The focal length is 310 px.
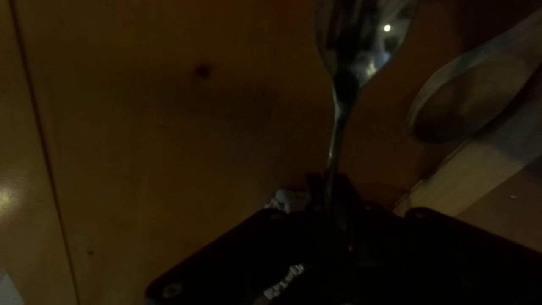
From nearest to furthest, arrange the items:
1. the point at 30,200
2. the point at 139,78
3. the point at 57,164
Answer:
the point at 139,78 → the point at 57,164 → the point at 30,200

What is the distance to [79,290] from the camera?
46.1 cm

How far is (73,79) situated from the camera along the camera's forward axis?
0.20 meters

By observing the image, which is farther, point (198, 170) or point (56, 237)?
point (56, 237)

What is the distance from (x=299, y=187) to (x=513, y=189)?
15.8 cm

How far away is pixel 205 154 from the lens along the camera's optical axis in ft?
0.84

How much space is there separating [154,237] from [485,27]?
34.8 centimetres

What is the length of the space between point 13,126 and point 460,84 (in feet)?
1.04

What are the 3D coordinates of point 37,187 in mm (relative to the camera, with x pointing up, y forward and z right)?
(-30, 283, -215)

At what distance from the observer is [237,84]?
20.7 centimetres

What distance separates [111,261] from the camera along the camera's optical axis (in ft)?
1.29

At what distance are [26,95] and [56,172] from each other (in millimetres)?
82

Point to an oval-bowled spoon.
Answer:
[351,63]

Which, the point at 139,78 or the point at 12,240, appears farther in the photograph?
the point at 12,240

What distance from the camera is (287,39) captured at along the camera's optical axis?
185 mm

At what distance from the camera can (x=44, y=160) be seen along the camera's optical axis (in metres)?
0.26

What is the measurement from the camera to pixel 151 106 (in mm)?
220

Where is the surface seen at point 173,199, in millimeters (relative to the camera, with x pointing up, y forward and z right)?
(-43, 297, -95)
